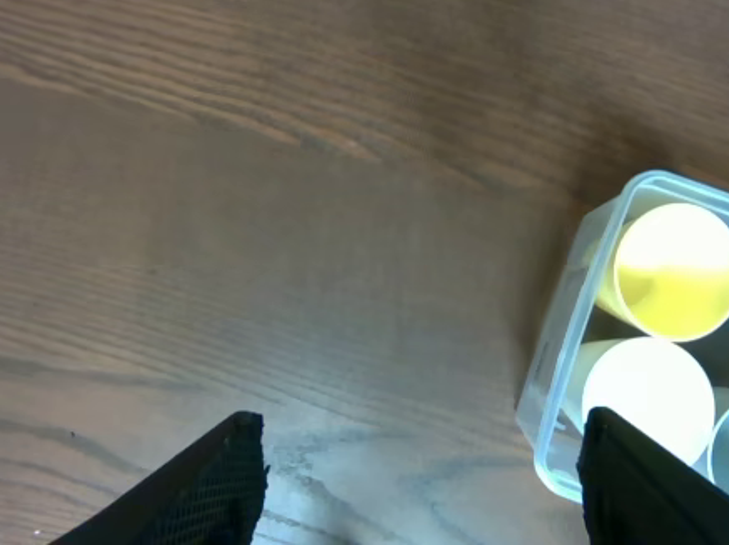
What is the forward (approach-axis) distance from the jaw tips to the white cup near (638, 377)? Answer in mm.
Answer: 167 millimeters more.
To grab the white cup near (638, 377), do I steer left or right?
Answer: Right!
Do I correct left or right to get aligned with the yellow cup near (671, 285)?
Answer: Going by the photo, right.
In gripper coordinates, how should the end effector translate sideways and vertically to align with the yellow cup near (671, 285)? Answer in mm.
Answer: Shift 159 millimeters to the right and 95 millimeters down.
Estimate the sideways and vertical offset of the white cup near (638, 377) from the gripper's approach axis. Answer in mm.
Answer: The sideways and vertical offset from the gripper's axis to the white cup near (638, 377) is 127 millimeters to the right and 126 millimeters down.
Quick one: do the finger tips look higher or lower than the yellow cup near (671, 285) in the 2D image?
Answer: The finger tips are lower in the 2D image.
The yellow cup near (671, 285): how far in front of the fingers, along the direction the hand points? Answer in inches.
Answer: 8.5 inches along the approach axis.
